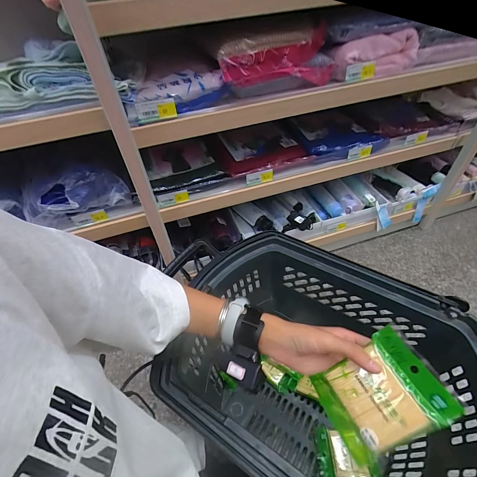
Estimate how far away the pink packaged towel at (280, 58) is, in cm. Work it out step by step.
Edges: (217, 57), (323, 44)
Actual size ≈ 22.9 cm
Apparent size = sqrt((323 - 217)^2 + (57 - 44)^2) = 107 px
Focal length ≈ 280 px
Depth = focal length * actual size / apparent size = 280 * 22.9 / 107 = 59.9 cm
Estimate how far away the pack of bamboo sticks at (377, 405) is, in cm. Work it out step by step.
Edges: (335, 430), (431, 365)
Actual size ≈ 12.3 cm
Apparent size = sqrt((431 - 335)^2 + (430 - 365)^2) = 116 px
Depth = focal length * actual size / apparent size = 280 * 12.3 / 116 = 29.7 cm
